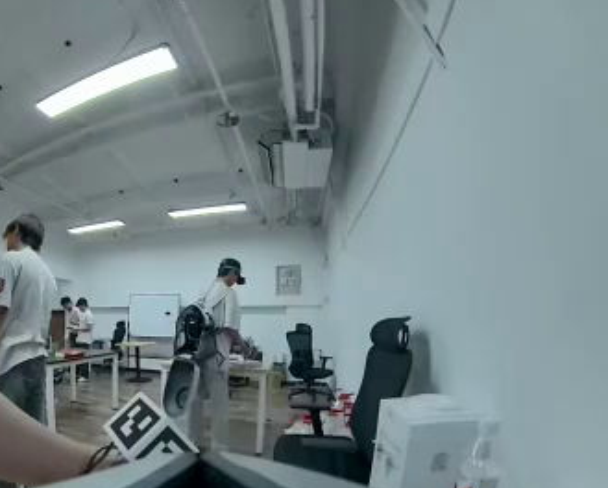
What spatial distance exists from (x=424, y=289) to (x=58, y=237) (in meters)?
6.35

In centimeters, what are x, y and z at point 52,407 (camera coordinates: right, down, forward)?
(-209.6, 136.0, 144.5)

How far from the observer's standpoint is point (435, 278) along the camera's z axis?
1.31 m

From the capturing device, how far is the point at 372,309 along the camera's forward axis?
2326mm

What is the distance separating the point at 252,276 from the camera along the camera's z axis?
4.90 m

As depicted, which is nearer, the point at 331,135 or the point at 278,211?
the point at 331,135

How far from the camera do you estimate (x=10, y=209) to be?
10.940ft

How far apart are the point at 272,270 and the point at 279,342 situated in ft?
4.20

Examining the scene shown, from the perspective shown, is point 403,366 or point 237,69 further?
point 237,69

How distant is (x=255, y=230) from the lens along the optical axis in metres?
5.08

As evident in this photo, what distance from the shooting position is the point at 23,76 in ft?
5.90

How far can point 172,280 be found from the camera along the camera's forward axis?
4.72 metres

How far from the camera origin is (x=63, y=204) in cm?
395.1

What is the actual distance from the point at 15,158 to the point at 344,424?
5047 millimetres

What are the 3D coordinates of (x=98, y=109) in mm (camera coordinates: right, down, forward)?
(-2128, -1679, 2563)

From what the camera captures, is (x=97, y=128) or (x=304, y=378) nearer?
(x=97, y=128)

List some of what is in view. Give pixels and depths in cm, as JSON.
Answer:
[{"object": "whiteboard", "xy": [152, 315], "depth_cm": 454.8}]

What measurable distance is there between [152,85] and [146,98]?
20.4 cm
